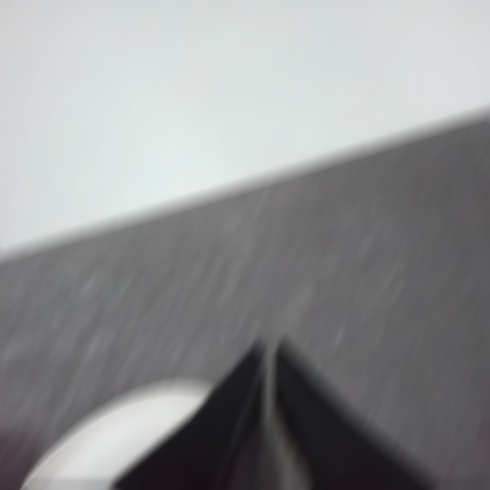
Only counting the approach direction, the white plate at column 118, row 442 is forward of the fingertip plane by 7.8 in.
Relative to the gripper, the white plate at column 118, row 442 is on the left.
